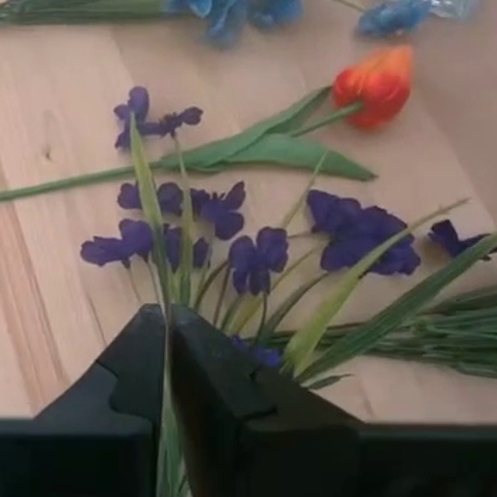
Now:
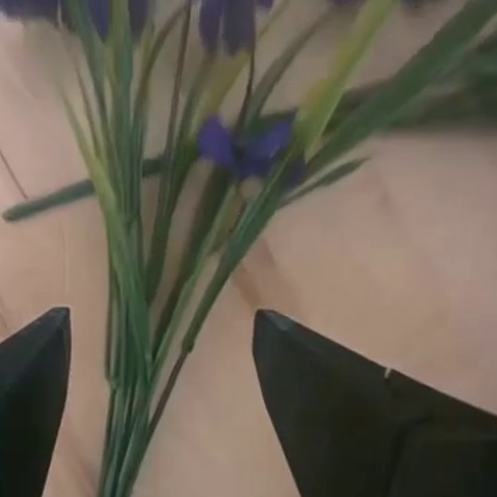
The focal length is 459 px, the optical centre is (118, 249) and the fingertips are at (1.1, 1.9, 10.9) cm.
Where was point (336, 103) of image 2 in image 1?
[323, 332]
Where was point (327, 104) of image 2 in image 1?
[317, 332]
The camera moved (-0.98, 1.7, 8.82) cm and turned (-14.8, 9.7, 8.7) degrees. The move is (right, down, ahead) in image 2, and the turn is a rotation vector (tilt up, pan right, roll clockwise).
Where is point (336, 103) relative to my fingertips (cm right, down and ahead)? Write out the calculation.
Same point in image 1: (323, 332)
Lens distortion: small
Without the rotation = (323, 332) rotated by (14.8, -9.7, -8.7) degrees = (235, 187)
Disparity in x = 235 − 336 = -101 px
Pixels from centre = 235 − 118 = 117 px
Depth = (focal length × move right − pixels from centre × move ahead) ÷ disparity = (459 × (-0.98) − 117 × 8.82) ÷ (-101) = (-449.82 − 1031.94) ÷ (-101) = -1481.76 ÷ (-101) = 14.7 cm
Right of the camera = (x − centre x) × depth ÷ focal length = (336 − 118) × 14.7 ÷ 459 = 7.0 cm
Down from the camera = (y − centre y) × depth ÷ focal length = (103 − 249) × 14.7 ÷ 459 = -4.7 cm
From the fingertips = (right, down, depth) − fingertips = (7.0, -4.7, 14.7) − (1.1, 1.9, 10.9) = (5.9, -6.6, 3.8) cm
Is that point where the fingertips would close? no
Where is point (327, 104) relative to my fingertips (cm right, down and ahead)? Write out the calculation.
Same point in image 1: (317, 332)
Lens distortion: small
Without the rotation = (317, 332) rotated by (14.8, -9.7, -8.7) degrees = (230, 188)
Disparity in x = 230 − 327 = -97 px
Pixels from centre = 230 − 118 = 112 px
Depth = (focal length × move right − pixels from centre × move ahead) ÷ disparity = (459 × (-0.98) − 112 × 8.82) ÷ (-97) = (-449.82 − 987.84) ÷ (-97) = -1437.66 ÷ (-97) = 14.8 cm
Right of the camera = (x − centre x) × depth ÷ focal length = (327 − 118) × 14.8 ÷ 459 = 6.7 cm
Down from the camera = (y − centre y) × depth ÷ focal length = (104 − 249) × 14.8 ÷ 459 = -4.7 cm
From the fingertips = (right, down, depth) − fingertips = (6.7, -4.7, 14.8) − (1.1, 1.9, 10.9) = (5.6, -6.6, 3.9) cm
Is that point where the fingertips would close? no
